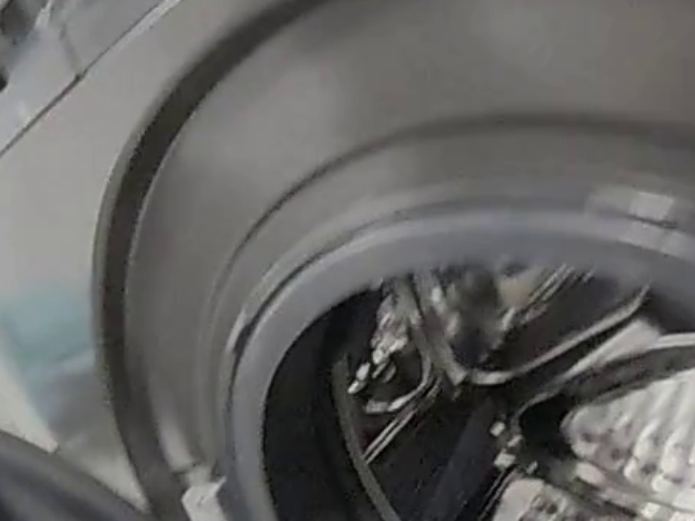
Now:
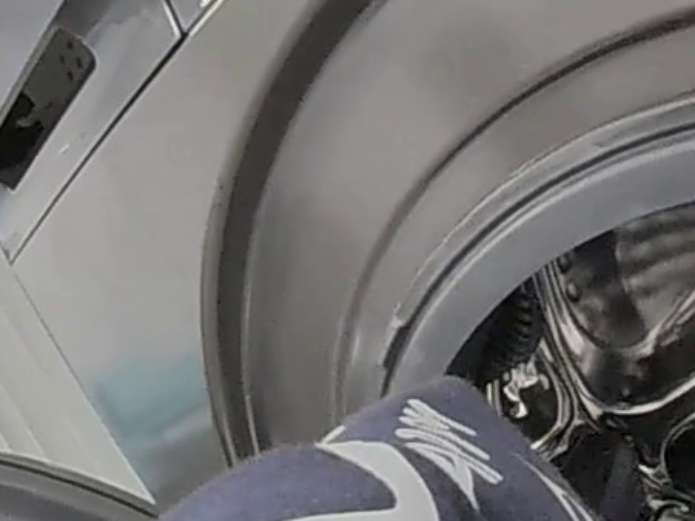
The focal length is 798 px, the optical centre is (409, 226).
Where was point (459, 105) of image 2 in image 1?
[299, 159]
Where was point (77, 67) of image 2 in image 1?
out of view
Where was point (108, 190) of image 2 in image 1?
[19, 185]
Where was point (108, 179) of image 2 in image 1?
[19, 176]
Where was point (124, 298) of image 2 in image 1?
[31, 273]
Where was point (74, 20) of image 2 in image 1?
out of view
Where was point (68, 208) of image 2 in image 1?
out of view
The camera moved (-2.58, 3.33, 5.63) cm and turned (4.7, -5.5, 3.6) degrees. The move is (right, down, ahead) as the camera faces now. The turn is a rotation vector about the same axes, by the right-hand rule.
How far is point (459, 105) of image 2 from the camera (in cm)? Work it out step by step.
Same point in image 1: (299, 159)
Lens distortion: small
Without the rotation = (299, 159) rotated by (-4.7, 5.5, -3.6) degrees = (375, 229)
Disparity in y = 229 - 105 = 124 px
Pixels from centre = 229 - 226 = 3 px
Depth = (focal length × move down - pixels from centre × move ahead) / disparity = (798 × 3.33 - 3 × 5.63) / 124 = (2657.34 - 16.89) / 124 = 2640.45 / 124 = 21.3 cm
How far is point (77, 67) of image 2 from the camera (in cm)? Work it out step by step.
Same point in image 1: out of view, so can't triangulate
Depth ≈ 28.1 cm
